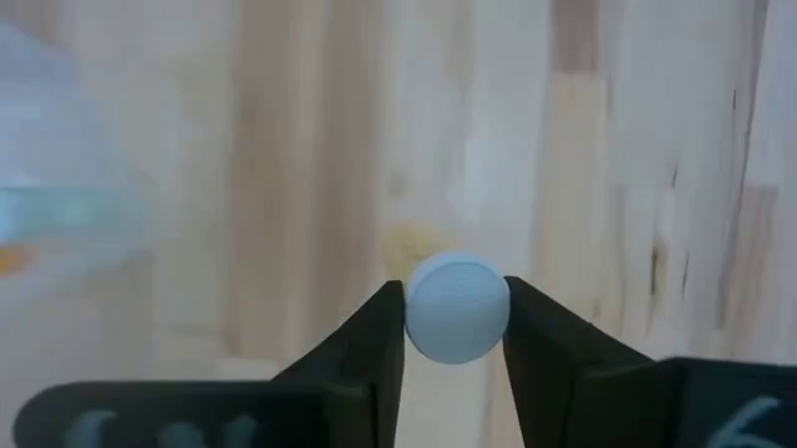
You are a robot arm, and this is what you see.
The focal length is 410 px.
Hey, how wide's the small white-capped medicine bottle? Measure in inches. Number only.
0.9
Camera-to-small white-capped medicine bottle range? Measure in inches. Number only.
3.6
